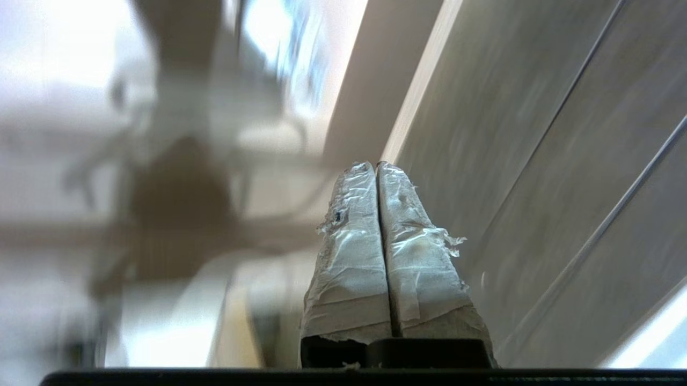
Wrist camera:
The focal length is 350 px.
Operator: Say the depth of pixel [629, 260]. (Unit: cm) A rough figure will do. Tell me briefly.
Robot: Pixel [629, 260] appears at a camera distance of 26 cm.
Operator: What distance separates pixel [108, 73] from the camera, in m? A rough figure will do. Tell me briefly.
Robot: Measured from the camera, pixel [108, 73] is 0.31 m away.
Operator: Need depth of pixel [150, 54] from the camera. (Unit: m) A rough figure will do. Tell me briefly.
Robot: From the lens, pixel [150, 54] is about 0.32 m away.
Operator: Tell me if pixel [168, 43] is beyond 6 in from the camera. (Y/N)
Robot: Y
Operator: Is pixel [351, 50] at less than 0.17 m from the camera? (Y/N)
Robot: N
